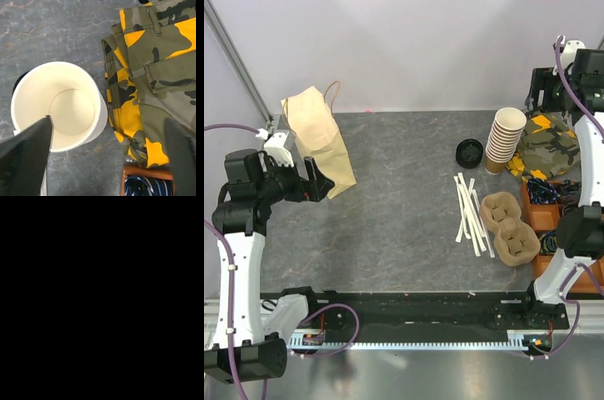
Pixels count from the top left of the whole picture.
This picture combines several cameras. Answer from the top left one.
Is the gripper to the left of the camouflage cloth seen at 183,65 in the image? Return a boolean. True
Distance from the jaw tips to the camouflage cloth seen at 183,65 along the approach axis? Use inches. 9 inches.
